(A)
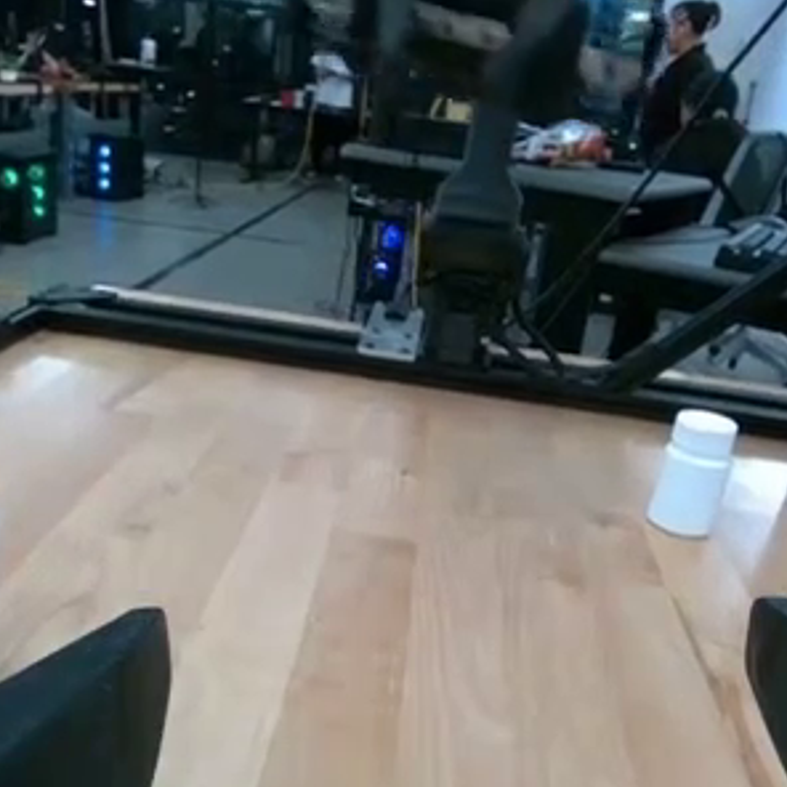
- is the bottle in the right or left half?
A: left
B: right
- B: right
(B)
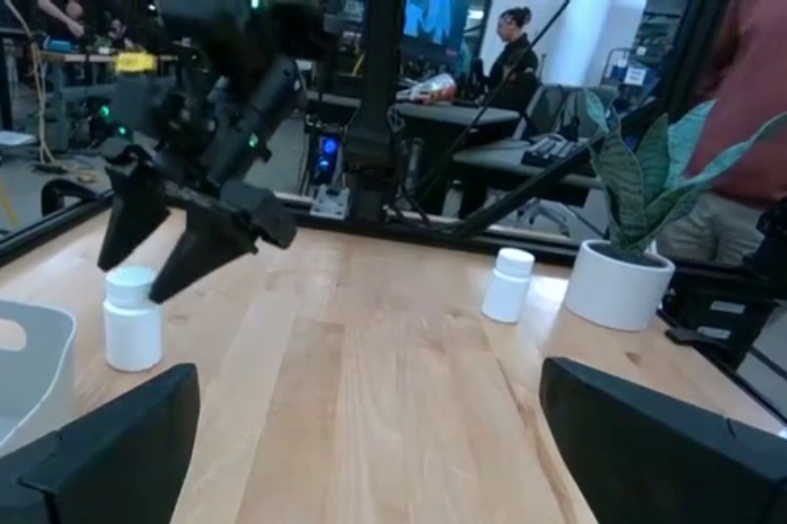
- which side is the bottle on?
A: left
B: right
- A: left
